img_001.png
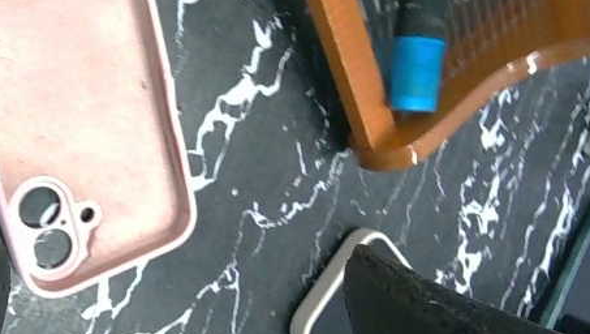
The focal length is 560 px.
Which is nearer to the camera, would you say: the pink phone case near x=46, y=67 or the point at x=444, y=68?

For the pink phone case near x=46, y=67 versus the point at x=444, y=68, closer to the camera is the pink phone case near x=46, y=67.

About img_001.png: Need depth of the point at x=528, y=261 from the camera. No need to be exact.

The point at x=528, y=261 lies at roughly 44 centimetres from the camera.

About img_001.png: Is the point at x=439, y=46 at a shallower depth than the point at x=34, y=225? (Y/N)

N.

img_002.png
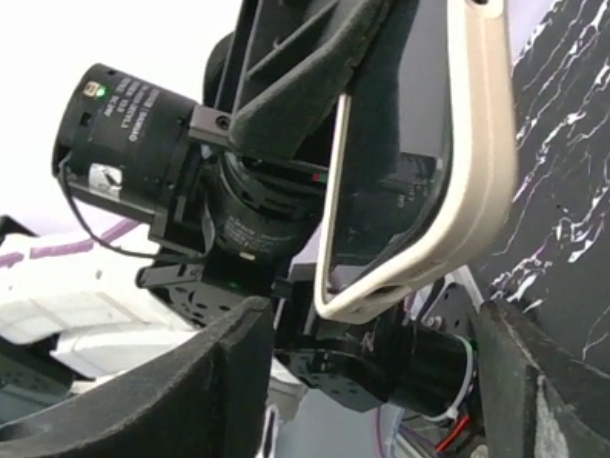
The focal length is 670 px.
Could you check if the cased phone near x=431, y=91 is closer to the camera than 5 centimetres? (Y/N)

N.

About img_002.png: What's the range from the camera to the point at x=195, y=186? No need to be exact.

Seen from the camera, the point at x=195, y=186 lies at a depth of 33 centimetres.

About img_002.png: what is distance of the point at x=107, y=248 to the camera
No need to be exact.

Seen from the camera, the point at x=107, y=248 lies at a depth of 42 centimetres.

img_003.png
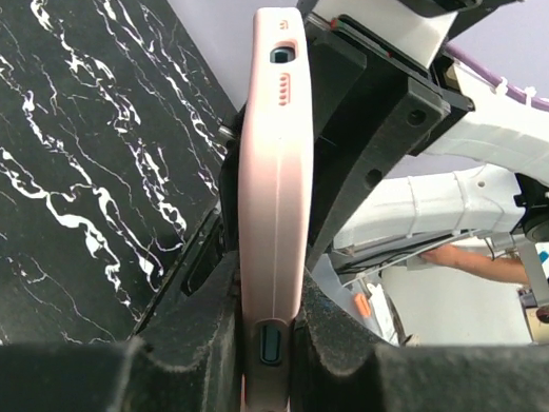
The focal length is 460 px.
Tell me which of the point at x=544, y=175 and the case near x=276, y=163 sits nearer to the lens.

Of the point at x=544, y=175 and the case near x=276, y=163, the camera is closer to the case near x=276, y=163.

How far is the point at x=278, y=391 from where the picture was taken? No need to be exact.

Seen from the camera, the point at x=278, y=391 lies at a depth of 11 centimetres.

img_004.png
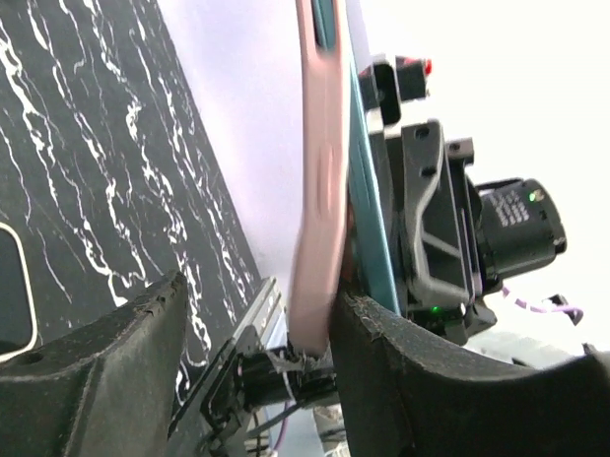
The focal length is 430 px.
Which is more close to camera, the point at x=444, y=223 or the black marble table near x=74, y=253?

Comparing how far the point at x=444, y=223 and the black marble table near x=74, y=253 are from the camera, the nearer is the point at x=444, y=223.

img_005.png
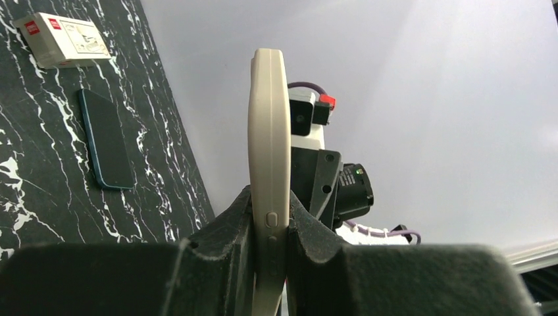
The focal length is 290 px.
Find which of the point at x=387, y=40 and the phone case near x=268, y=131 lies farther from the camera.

Out of the point at x=387, y=40 and the phone case near x=268, y=131, the one further from the camera is the point at x=387, y=40.

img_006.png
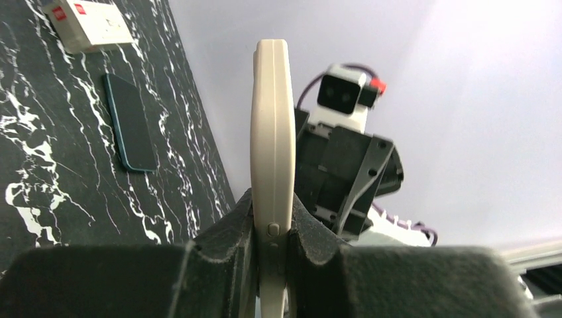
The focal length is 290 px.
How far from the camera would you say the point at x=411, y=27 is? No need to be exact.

The distance between the lens and the point at x=411, y=27 is 70 centimetres.

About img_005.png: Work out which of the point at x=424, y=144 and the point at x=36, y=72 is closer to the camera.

The nearer to the camera, of the point at x=424, y=144 and the point at x=36, y=72, is the point at x=36, y=72.

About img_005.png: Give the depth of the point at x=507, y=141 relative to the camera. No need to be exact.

The depth of the point at x=507, y=141 is 73 centimetres.

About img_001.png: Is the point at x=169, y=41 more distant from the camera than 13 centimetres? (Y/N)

Y.

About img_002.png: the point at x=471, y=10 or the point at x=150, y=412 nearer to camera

In the comparison between the point at x=471, y=10 and the point at x=150, y=412, the closer to the camera is the point at x=150, y=412.

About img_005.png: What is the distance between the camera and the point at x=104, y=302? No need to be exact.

The camera's distance to the point at x=104, y=302 comes out to 3 centimetres.

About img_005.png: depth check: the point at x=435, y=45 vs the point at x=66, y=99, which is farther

Between the point at x=435, y=45 and the point at x=66, y=99, the more distant from the lens is the point at x=435, y=45.

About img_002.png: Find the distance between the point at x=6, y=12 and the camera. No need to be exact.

The camera depth at the point at x=6, y=12 is 64 centimetres.

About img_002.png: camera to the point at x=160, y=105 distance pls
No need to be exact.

Relative to the camera, the point at x=160, y=105 sits at a depth of 30 centimetres.

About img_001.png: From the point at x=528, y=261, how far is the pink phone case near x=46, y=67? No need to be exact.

The distance separating the point at x=528, y=261 and the pink phone case near x=46, y=67 is roughly 38 centimetres.

